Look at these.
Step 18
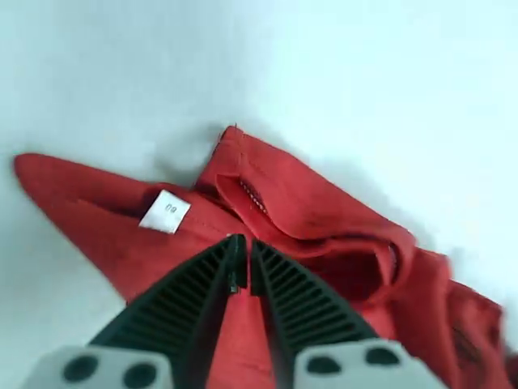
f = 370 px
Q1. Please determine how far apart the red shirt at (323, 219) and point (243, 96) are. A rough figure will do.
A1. 0.07 m.

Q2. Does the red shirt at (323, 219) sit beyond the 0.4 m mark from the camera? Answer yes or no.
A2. No.

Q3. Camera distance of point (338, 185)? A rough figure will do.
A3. 0.19 m.

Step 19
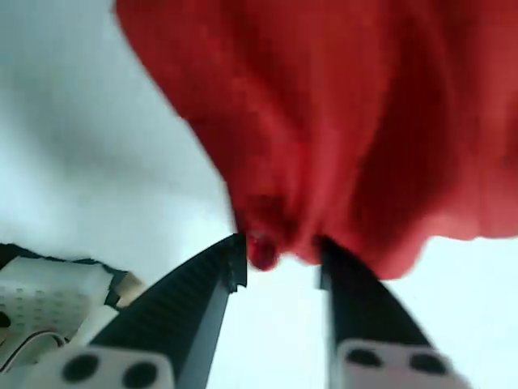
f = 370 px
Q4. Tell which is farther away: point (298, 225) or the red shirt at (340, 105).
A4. Point (298, 225).

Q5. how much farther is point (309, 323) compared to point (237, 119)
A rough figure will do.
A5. 0.05 m.

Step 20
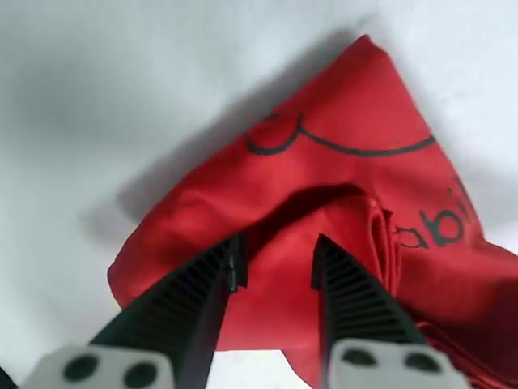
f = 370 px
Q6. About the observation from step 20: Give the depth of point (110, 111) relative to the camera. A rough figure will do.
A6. 0.16 m.

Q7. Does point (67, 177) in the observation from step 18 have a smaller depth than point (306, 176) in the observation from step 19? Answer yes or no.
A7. No.

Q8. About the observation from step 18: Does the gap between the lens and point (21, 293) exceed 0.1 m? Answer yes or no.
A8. Yes.

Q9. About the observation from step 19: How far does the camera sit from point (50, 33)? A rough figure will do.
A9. 0.11 m.

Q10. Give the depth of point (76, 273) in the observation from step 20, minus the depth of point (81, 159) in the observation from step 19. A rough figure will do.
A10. 0.06 m.

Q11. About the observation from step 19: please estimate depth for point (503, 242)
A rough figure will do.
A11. 0.12 m.

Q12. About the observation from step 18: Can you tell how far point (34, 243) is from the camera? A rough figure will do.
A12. 0.18 m.

